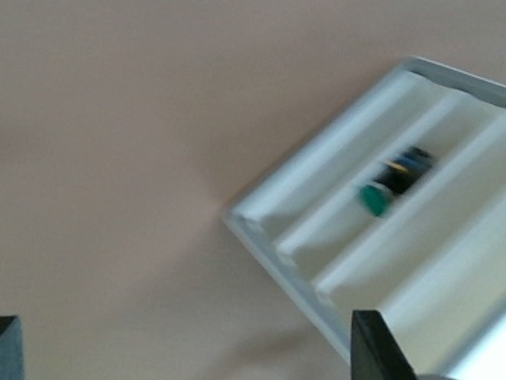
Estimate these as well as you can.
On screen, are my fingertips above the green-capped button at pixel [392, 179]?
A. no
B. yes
A.
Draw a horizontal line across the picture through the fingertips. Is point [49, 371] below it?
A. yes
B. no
A.
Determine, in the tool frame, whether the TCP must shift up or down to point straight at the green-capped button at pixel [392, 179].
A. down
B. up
A.
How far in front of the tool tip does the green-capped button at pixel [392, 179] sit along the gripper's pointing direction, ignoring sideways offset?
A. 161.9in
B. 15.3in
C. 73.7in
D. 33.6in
B.
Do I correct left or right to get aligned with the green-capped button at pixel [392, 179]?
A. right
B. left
A.
